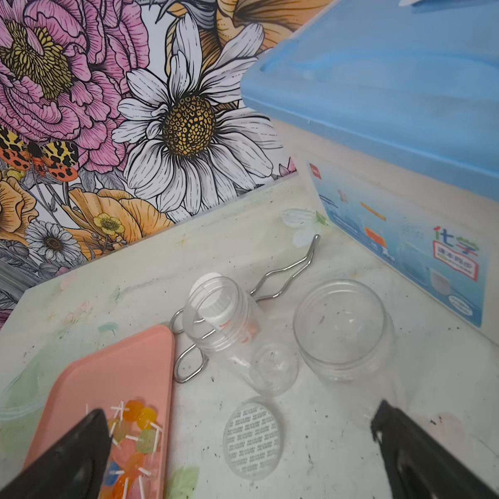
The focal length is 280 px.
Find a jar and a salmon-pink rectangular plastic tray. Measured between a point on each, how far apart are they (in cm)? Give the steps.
Jar: pixel (226, 328), depth ≈ 28.7 cm
Salmon-pink rectangular plastic tray: pixel (126, 373), depth ≈ 37.4 cm
Difference in the image plane ≈ 15.9 cm
Depth difference = 37.4 − 28.7 = 8.7 cm
Straight-line distance = √(difference in the image plane² + depth difference²) = √(15.9² + 8.7²) = 18.1 cm
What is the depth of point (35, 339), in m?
0.557
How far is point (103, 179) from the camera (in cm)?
54.5
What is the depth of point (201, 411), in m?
0.296
